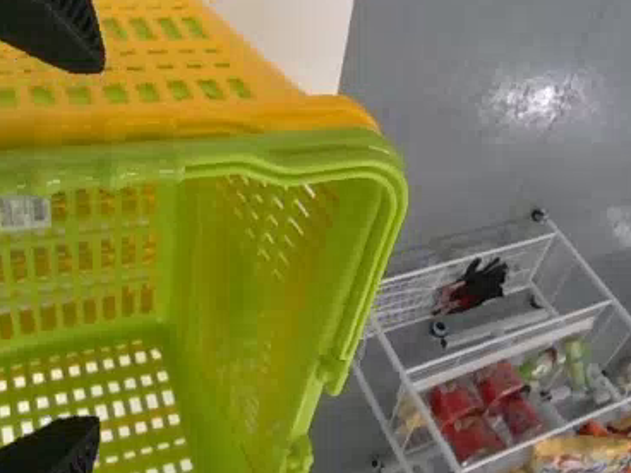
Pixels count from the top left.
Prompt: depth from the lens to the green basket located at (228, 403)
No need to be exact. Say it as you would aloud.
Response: nineteen inches

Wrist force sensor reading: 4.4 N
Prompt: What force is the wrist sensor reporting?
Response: 4.4 N

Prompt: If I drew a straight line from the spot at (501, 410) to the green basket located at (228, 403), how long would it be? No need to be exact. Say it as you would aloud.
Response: fifty-six inches

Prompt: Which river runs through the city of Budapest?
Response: The Danube

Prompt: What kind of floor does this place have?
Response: It has a smooth, shiny grey floor.

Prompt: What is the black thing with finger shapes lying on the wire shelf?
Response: A black and red glove

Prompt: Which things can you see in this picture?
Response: There are plastic baskets, a white wire rack on wheels, a dark glove and some red packages.

